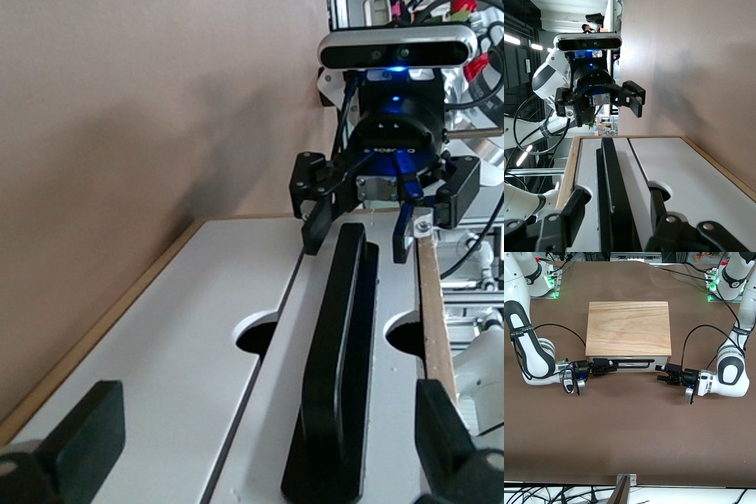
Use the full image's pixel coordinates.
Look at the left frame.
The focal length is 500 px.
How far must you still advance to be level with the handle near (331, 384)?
about 3.1 centimetres
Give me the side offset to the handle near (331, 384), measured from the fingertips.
2.2 centimetres right
